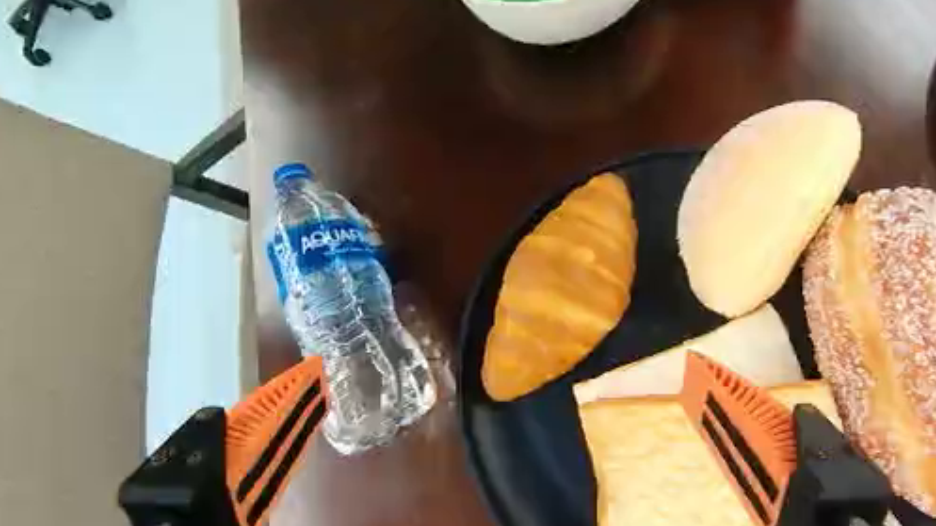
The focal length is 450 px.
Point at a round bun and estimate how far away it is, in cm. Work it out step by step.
Location: (767, 210)
Edge pixels: (696, 292), (820, 103)
Size in pixels = sqrt((820 - 696)^2 + (292 - 103)^2) = 226 px
True size ≈ 10.6 cm
Depth = focal length * true size / size in pixels = 450 * 10.6 / 226 = 21.1 cm
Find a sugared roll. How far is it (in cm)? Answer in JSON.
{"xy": [933, 349], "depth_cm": 16.4}
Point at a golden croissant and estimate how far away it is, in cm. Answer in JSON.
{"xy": [567, 289], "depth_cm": 23.1}
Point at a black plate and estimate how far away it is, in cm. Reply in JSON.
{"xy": [511, 509], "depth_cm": 23.5}
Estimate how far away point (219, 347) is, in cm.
122.8
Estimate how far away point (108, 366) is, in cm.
47.9
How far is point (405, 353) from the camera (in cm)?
25.3
